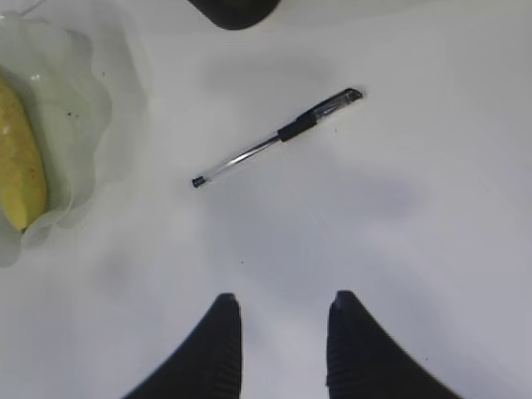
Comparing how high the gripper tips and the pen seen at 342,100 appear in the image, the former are lower.
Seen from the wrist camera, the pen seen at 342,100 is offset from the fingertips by 4.9 cm to the right.
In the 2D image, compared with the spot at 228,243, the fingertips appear lower.
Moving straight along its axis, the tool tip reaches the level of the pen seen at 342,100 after 23.9 cm.
